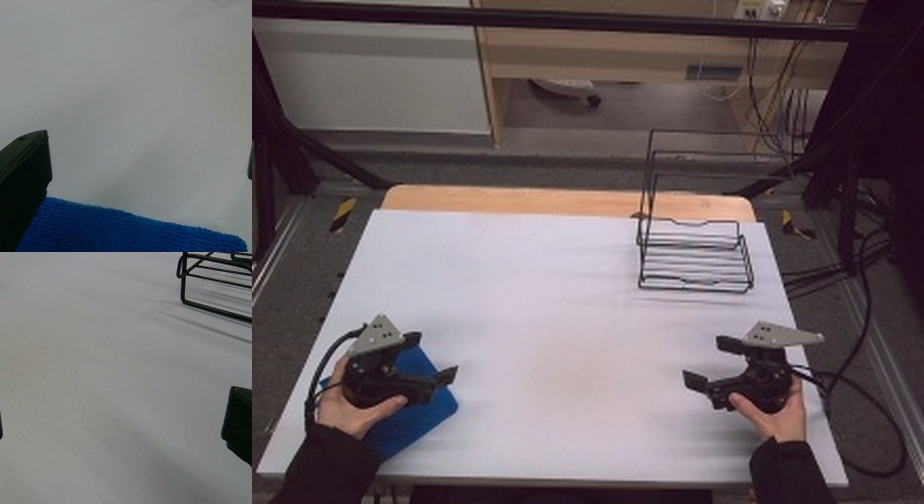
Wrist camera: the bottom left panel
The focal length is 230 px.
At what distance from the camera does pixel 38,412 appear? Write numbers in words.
eighteen centimetres

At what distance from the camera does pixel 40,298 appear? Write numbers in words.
thirty-one centimetres

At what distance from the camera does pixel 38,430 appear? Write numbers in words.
seventeen centimetres

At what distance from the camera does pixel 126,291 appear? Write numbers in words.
twenty-nine centimetres

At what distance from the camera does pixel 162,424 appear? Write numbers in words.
seventeen centimetres

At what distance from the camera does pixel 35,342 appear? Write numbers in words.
twenty-five centimetres

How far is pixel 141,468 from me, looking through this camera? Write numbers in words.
fifteen centimetres

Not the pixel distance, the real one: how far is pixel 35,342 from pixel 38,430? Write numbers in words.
twelve centimetres

